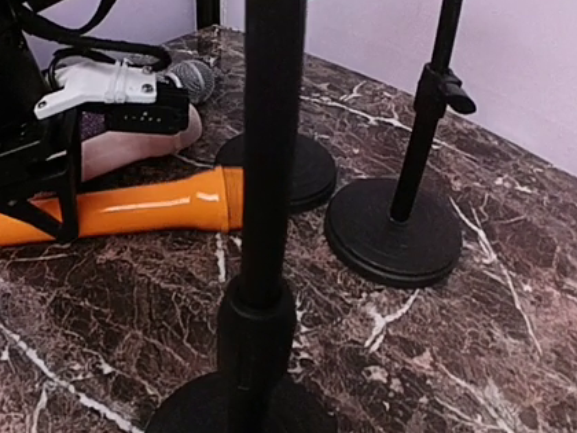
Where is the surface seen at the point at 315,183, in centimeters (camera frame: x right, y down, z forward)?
(2.2, -2.7, 39.2)

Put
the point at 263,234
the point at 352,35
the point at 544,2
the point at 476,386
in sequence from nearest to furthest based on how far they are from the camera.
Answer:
1. the point at 263,234
2. the point at 476,386
3. the point at 544,2
4. the point at 352,35

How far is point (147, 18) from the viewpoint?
65.2cm

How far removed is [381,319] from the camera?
314 mm

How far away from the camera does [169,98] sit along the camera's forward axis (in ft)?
0.901

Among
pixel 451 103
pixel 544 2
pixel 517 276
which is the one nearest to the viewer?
pixel 451 103

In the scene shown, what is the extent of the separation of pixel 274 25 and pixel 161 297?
25.7cm

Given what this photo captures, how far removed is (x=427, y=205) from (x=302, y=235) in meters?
0.109

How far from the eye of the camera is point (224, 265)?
33.6 centimetres

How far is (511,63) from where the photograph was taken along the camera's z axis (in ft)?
1.643

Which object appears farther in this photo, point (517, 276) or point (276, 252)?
point (517, 276)

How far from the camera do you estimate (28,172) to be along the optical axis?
0.805ft

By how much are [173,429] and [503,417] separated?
0.204 meters

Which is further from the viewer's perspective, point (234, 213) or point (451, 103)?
point (234, 213)

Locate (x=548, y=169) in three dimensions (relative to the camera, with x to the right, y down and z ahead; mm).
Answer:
(301, -55, 488)

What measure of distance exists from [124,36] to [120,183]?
34.9 centimetres

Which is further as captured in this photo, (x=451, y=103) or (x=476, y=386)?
(x=476, y=386)

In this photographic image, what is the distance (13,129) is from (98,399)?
169mm

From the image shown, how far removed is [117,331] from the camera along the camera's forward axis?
0.929ft

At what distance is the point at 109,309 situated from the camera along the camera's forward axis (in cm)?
29.5

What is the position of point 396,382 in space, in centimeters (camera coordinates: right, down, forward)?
(7.0, 10.2, 27.8)

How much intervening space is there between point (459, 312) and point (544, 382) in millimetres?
82

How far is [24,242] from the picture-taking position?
0.317 meters
